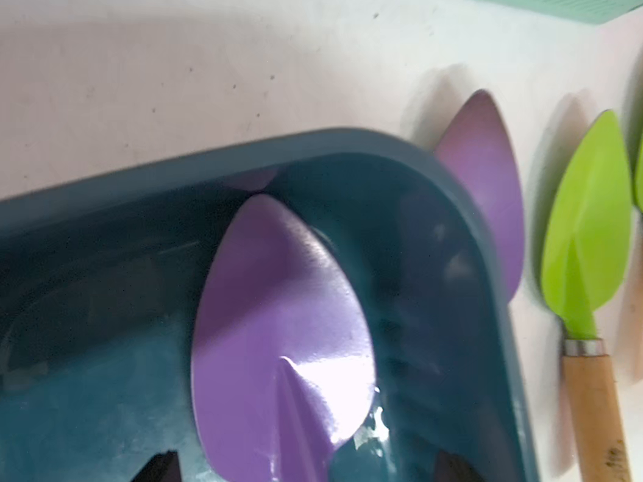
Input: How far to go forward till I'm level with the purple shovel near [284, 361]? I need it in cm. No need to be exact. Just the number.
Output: 6
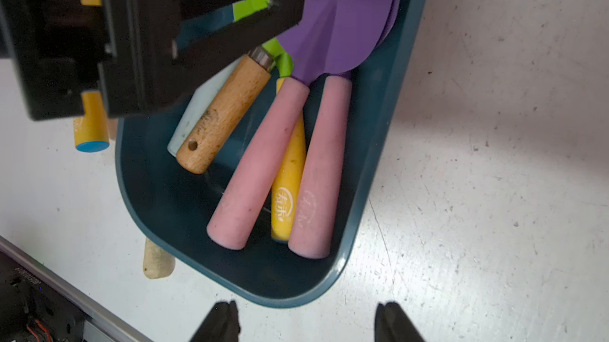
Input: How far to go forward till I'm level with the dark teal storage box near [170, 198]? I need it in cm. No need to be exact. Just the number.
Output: 12
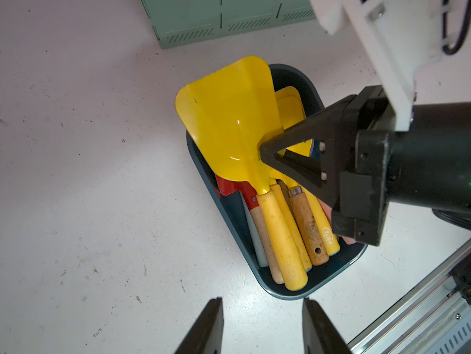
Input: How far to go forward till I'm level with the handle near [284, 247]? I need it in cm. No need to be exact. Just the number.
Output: 12
